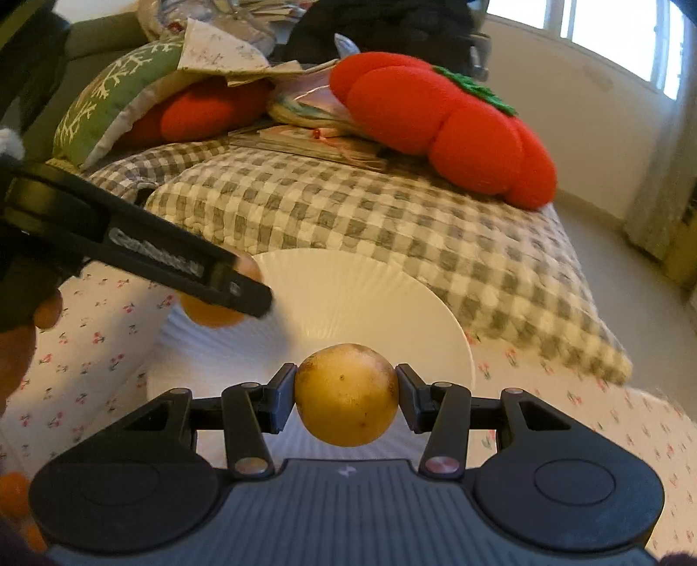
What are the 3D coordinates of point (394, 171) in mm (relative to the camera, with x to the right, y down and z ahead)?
(64, -163, 399)

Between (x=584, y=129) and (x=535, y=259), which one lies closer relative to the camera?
(x=535, y=259)

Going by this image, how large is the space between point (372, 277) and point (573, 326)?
0.20m

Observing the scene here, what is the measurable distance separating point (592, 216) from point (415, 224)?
2200 mm

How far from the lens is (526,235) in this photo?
30.9 cm

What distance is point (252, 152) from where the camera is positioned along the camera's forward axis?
16.13 inches

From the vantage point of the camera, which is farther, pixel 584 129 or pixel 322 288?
pixel 584 129

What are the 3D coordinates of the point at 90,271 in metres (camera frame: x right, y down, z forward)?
(-0.307, -0.030, 0.300)

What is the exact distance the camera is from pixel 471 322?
28.1 centimetres

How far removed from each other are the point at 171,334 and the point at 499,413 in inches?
8.07

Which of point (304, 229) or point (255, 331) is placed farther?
point (304, 229)

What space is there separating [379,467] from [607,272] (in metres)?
1.72

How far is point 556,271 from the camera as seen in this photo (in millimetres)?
277

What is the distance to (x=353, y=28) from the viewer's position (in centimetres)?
80.9

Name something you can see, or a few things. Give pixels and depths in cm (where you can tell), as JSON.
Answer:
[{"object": "paler yellow fruit", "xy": [347, 394], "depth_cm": 11.8}, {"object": "small orange fruit", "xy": [13, 494]}]

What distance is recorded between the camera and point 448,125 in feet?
1.04

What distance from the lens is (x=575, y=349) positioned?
25.3 cm

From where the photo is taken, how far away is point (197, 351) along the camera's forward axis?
0.21 metres
